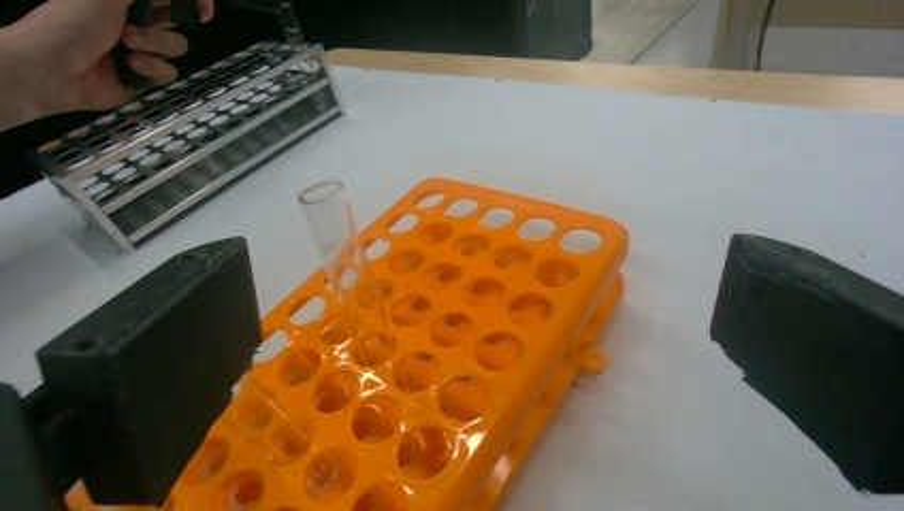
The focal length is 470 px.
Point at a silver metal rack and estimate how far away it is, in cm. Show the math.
Pixel: (141, 162)
Edge pixels: (76, 203), (331, 76)
Size in the image = √((331 − 76)² + (203 − 76)²) = 285 px
Physical size ≈ 24.2 cm
Depth = focal length × physical size / size in the image = 470 × 24.2 / 285 = 39.9 cm
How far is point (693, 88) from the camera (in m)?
0.423
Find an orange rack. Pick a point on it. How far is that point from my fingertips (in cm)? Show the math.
Where the fingertips would meet: at (487, 282), depth ≈ 11.2 cm
Orange rack: at (399, 431), depth ≈ 15.6 cm
Forward = object depth − fingertip depth = 15.6 − 11.2 = 4.4 cm
Right of the fingertips ≈ -2.6 cm
Down from the fingertips ≈ 5.3 cm
Straight-line distance = √(forward² + right² + down²) = √(4.4² + (-2.6)² + 5.3²) = 7.4 cm
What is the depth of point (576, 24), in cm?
189.1
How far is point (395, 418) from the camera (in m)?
0.163
